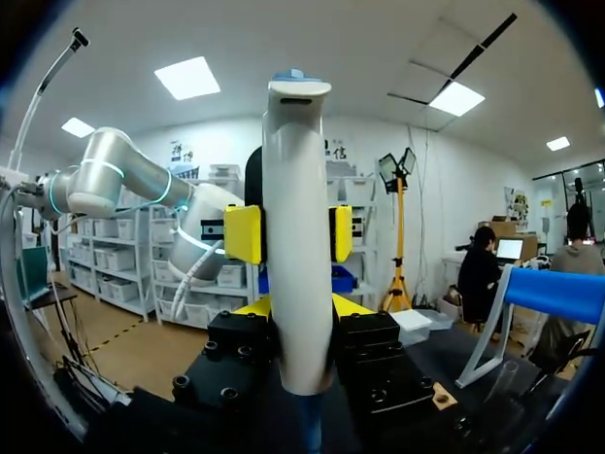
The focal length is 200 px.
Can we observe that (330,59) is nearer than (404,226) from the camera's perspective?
Yes

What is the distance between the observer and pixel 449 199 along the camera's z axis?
7.961ft

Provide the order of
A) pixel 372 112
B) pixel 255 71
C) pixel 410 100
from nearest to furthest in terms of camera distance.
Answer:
pixel 255 71 < pixel 410 100 < pixel 372 112

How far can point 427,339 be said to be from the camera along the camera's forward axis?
47.6 cm

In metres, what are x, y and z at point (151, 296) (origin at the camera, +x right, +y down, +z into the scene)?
(-1.869, 0.867, 1.938)

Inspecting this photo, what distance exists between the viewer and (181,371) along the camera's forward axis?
3.572 ft

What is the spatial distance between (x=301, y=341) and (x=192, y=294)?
2416 mm

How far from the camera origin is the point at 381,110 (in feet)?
7.168

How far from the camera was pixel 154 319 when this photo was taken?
1.822 m

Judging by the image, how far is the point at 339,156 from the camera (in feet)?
7.821

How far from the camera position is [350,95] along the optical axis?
1959 millimetres

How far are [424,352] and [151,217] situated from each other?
241.8cm

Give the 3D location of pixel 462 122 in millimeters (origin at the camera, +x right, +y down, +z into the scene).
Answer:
(2318, -1503, 1990)

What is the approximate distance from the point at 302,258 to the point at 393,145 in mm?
2864

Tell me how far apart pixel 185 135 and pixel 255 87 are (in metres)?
1.272

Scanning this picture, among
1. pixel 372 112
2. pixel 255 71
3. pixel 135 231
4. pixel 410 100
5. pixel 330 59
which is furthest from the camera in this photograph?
pixel 372 112

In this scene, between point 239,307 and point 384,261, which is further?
point 384,261

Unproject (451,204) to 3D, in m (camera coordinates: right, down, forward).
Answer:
(2.178, -0.315, 2.425)

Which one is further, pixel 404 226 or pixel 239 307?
pixel 404 226

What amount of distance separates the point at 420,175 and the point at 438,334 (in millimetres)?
2477

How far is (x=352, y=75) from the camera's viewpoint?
1.594 meters

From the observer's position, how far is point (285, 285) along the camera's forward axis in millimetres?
74

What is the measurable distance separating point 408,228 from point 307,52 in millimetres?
2290
